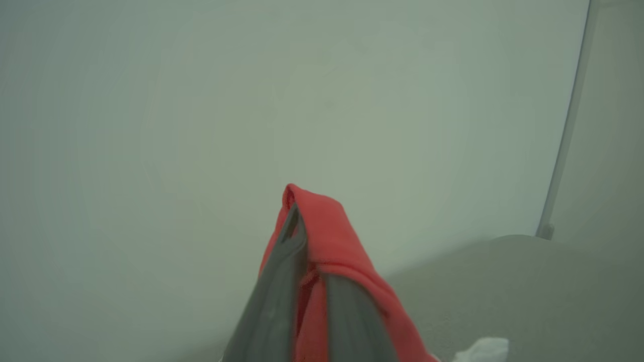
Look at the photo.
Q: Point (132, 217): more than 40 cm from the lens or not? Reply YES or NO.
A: NO
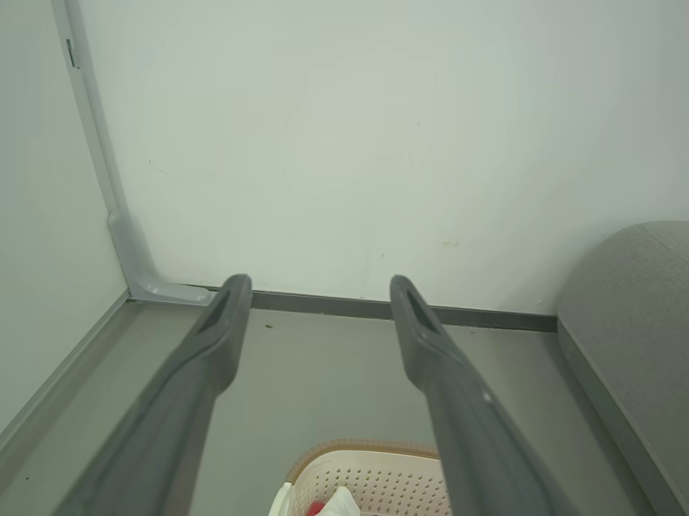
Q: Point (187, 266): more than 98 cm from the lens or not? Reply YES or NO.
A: NO
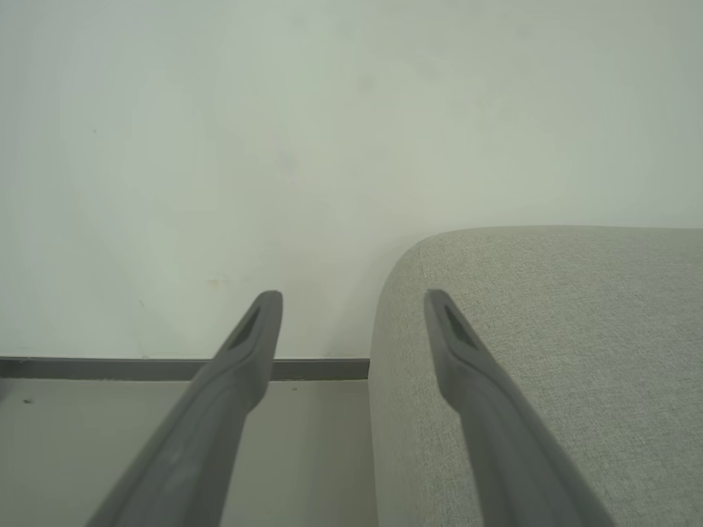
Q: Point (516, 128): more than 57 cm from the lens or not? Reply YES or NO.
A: NO
